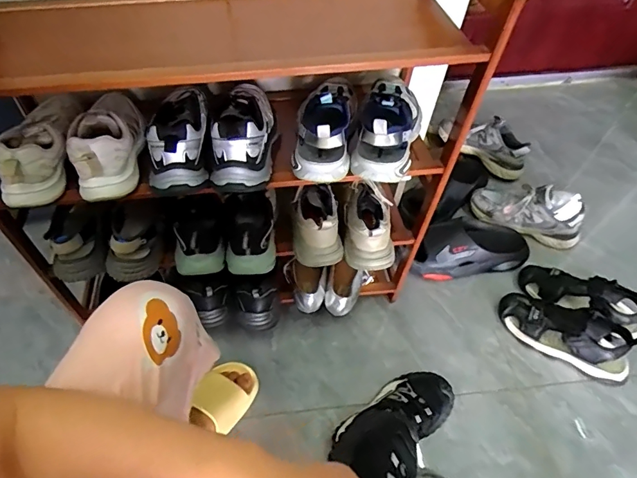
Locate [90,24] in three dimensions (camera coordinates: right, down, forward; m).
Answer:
(-0.341, -0.322, 0.564)

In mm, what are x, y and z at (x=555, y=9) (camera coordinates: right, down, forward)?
(726, -716, 1316)

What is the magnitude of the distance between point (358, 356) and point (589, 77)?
1291 mm

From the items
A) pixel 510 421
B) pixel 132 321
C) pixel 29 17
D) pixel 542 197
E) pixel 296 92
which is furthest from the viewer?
pixel 542 197

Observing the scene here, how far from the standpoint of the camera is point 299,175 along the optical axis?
1.938 feet

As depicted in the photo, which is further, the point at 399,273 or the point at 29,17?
the point at 399,273

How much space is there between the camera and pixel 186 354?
456 millimetres

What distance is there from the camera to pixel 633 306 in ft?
3.091

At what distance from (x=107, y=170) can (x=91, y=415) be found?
318mm

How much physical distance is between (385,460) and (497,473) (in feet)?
1.387

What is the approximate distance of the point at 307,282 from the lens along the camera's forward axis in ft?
2.915

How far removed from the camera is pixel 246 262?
0.660 metres

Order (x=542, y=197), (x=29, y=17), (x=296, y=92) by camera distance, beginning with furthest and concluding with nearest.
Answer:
(x=542, y=197)
(x=296, y=92)
(x=29, y=17)

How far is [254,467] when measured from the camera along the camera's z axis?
0.338m

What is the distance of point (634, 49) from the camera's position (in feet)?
4.614

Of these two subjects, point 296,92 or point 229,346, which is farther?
point 229,346

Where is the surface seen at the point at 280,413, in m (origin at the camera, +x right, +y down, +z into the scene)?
(-0.076, 0.325, 0.808)

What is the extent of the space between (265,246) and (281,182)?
124 millimetres

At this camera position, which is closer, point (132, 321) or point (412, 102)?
point (132, 321)

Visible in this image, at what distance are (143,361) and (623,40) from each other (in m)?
1.682

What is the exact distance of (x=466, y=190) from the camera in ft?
3.558

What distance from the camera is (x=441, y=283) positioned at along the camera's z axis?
3.256 ft

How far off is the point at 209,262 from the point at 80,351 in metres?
0.299
